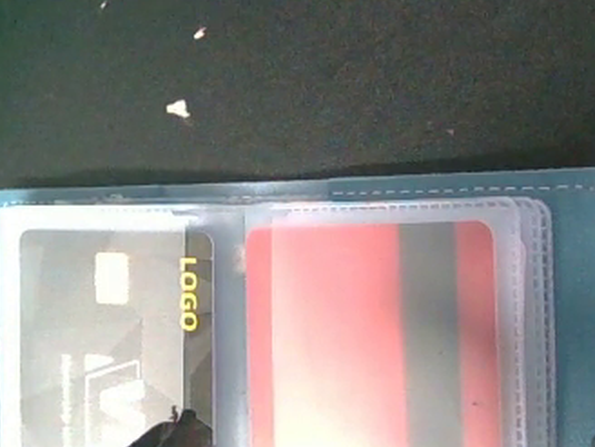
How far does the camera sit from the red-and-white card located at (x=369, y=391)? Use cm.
Its depth is about 12.9 centimeters.
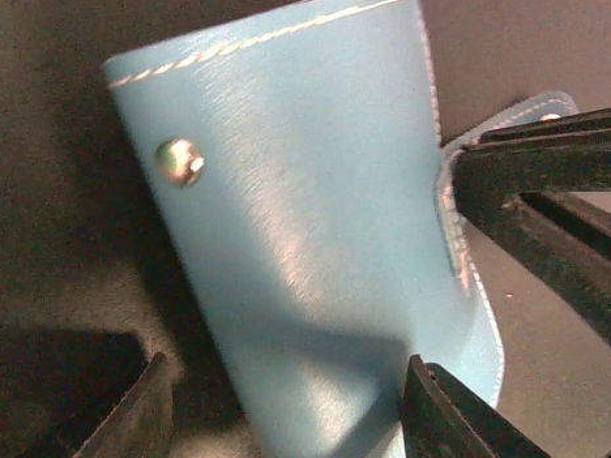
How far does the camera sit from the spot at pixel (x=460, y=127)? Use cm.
Its depth is about 13.7 centimeters.
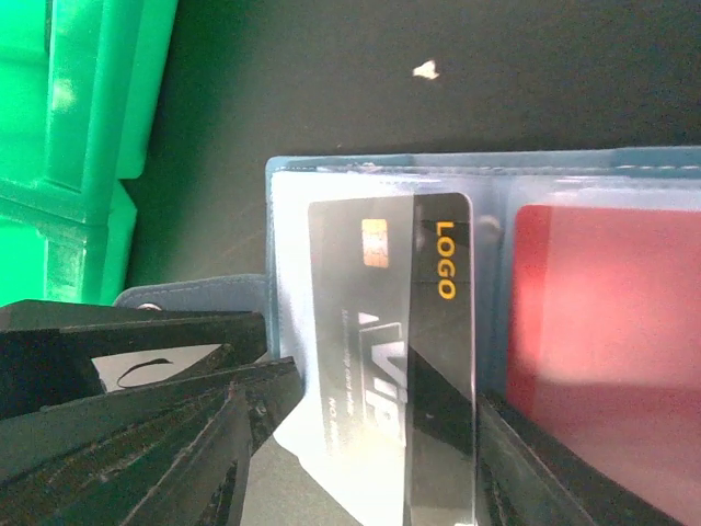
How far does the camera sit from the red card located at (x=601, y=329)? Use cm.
Its depth is about 6.8 centimeters.
